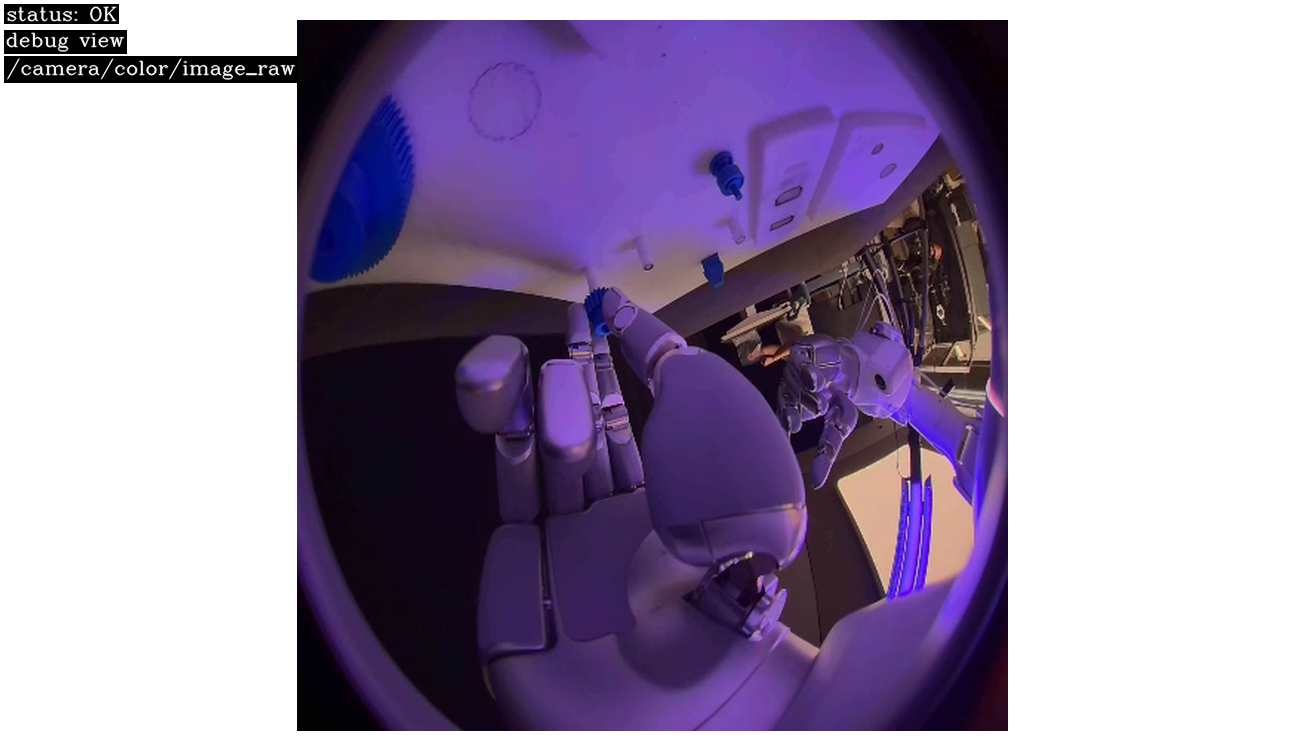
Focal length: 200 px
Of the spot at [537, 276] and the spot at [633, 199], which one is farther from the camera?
The spot at [537, 276].
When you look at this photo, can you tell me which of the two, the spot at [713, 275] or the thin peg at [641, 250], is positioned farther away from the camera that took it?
The spot at [713, 275].
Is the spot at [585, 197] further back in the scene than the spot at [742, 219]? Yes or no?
No.
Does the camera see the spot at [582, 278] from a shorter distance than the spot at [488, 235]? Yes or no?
No.
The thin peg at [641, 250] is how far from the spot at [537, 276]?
About 7.1 cm.
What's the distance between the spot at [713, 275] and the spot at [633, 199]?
About 11.4 cm.
